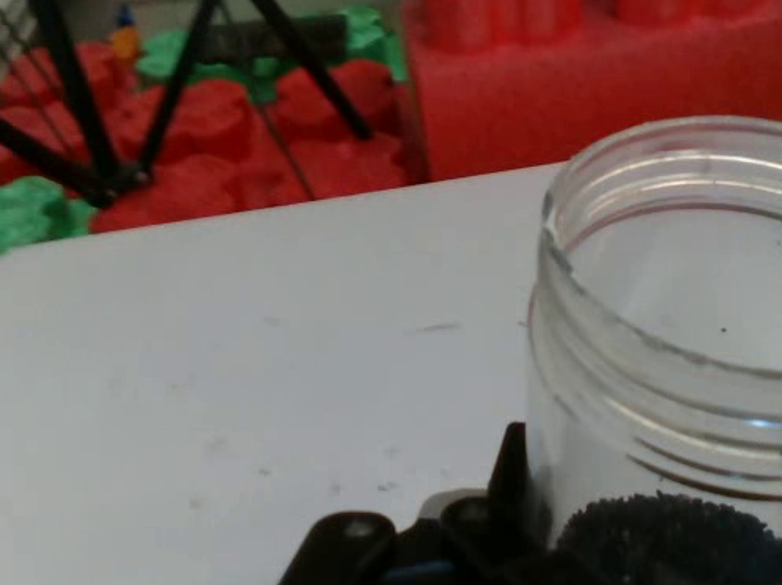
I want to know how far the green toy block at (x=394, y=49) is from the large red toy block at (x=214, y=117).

Around 227 millimetres.

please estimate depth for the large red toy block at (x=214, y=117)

932 millimetres from the camera.

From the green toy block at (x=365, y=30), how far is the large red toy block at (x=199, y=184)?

About 320 millimetres apart.

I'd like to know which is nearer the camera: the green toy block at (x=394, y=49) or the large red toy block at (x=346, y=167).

It looks like the large red toy block is nearer.

